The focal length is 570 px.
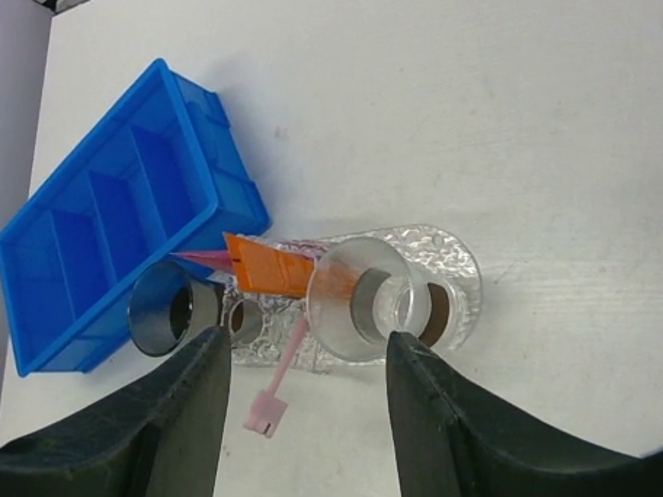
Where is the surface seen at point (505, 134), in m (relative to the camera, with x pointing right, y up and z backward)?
(0.137, 0.090, -0.458)

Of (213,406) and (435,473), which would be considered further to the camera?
(213,406)

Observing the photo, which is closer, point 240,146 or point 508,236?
point 508,236

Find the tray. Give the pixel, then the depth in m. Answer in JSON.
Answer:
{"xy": [457, 260], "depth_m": 0.459}

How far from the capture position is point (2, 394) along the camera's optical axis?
80.3 centimetres

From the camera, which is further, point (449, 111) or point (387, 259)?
point (449, 111)

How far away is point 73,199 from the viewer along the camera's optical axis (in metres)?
0.697

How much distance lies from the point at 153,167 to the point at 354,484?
1.264ft

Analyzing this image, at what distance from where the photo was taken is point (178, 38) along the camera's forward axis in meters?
0.709

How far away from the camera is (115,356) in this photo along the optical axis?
26.62 inches

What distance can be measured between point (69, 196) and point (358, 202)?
0.382 meters

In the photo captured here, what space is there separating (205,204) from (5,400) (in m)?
0.460

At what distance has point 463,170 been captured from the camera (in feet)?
1.550

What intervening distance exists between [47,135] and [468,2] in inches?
25.40

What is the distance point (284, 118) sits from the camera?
590 millimetres

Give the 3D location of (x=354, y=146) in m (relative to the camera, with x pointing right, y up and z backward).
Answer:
(0.021, 0.095, -0.536)

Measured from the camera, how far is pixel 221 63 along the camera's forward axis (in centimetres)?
65.7

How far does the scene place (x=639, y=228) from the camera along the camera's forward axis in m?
0.394
